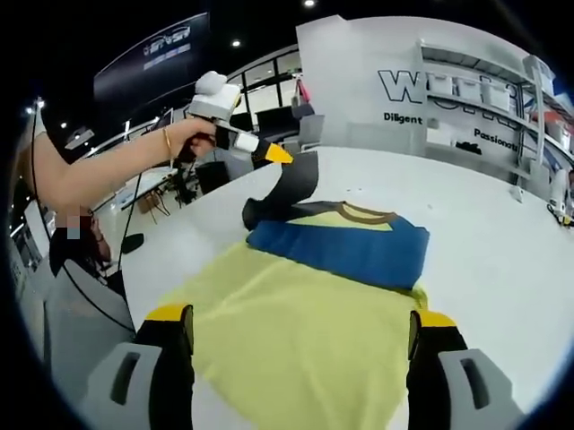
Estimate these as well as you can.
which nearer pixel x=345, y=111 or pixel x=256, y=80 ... pixel x=345, y=111
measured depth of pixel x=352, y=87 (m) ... 2.03
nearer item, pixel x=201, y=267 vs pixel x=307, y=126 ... pixel x=201, y=267
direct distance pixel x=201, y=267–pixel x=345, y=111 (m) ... 2.72
